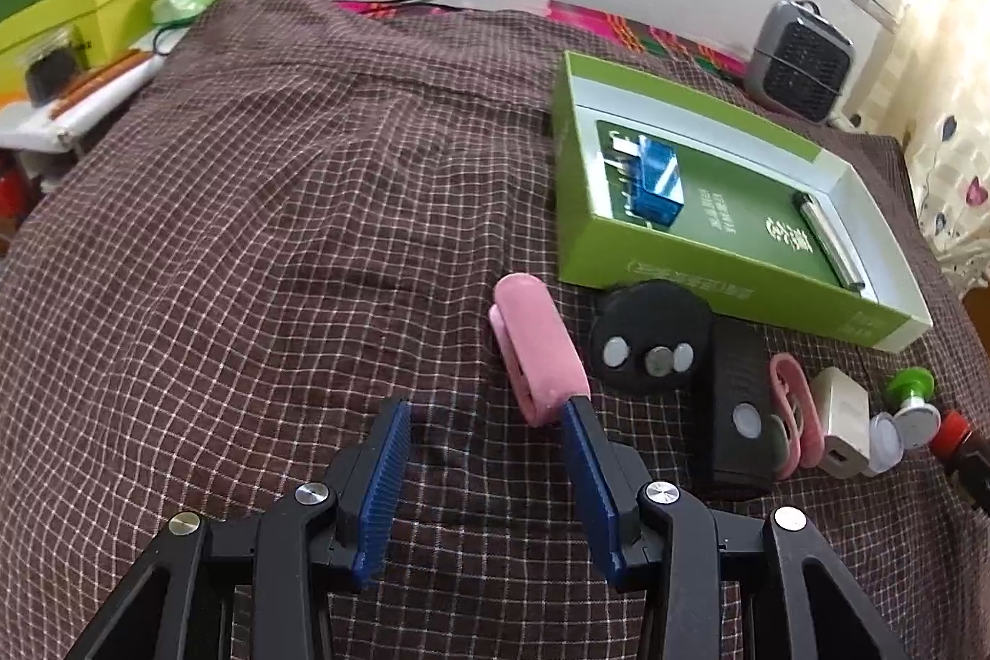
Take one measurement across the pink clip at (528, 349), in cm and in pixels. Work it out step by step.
Actual size ~ 2.1 cm
Edge pixels: (503, 358), (569, 335)
Apparent size = sqrt((569 - 503)**2 + (358 - 335)**2) = 70 px
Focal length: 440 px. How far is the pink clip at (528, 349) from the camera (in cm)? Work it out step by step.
Depth = focal length * actual size / apparent size = 440 * 2.1 / 70 = 13.2 cm
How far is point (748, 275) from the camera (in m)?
0.147
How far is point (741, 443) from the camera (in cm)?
11.8
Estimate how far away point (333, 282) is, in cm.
15.4
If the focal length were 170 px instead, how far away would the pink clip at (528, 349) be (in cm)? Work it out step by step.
Depth = focal length * actual size / apparent size = 170 * 2.1 / 70 = 5.1 cm
